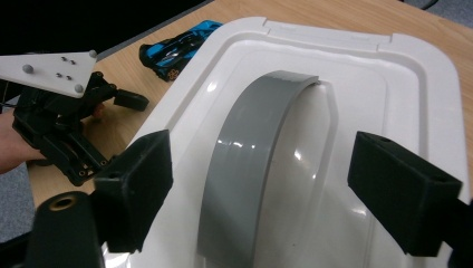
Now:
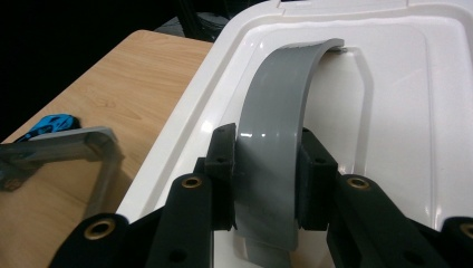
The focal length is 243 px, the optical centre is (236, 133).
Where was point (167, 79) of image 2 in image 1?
[338, 23]
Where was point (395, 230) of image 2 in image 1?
on the gripper
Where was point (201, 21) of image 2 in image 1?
out of view
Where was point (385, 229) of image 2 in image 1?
on the gripper
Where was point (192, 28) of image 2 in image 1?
out of view
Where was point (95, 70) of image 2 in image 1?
out of view
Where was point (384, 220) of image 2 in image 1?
on the gripper
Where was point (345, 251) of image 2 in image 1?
out of view
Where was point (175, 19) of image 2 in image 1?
out of view
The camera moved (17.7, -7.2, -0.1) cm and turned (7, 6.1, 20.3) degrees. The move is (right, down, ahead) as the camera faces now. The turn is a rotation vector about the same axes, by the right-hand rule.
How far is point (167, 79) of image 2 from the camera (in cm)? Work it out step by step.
Match in image 1: (338, 23)
Lens distortion: small
Corrected for the turn = (338, 23) rotated by (-7, -6.1, -20.3) degrees = (270, 38)
Disparity in x = 270 - 167 = 103 px
Pixels from centre = 270 - 236 = 34 px
Depth = (focal length * move right - pixels from centre * move ahead) / disparity = (243 * 17.7 - 34 * (-0.1)) / 103 = (4301.1 - (-3.4)) / 103 = 4304.5 / 103 = 41.8 cm
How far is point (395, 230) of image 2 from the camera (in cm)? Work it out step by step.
Match in image 1: it moves with the camera, so can't triangulate
Depth by eye ~ 5.1 cm
